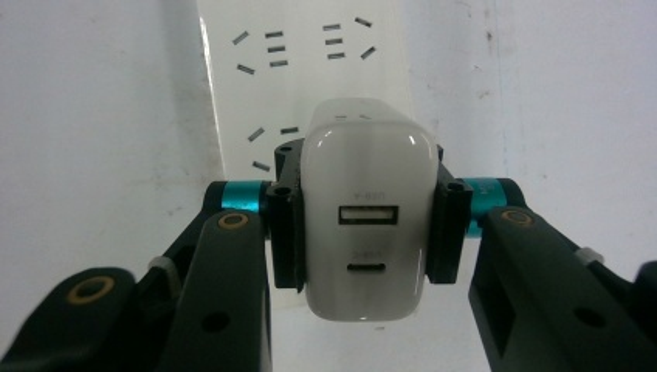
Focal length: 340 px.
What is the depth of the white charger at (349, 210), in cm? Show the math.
Physical size ≈ 3.1 cm
Opposite edges: (304, 210), (431, 210)
Apparent size = 431 - 304 = 127 px
Depth = focal length · physical size / apparent size = 340 · 3.1 / 127 = 8.3 cm
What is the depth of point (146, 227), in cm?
16.9
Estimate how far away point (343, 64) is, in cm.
14.7
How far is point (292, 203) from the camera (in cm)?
7.8
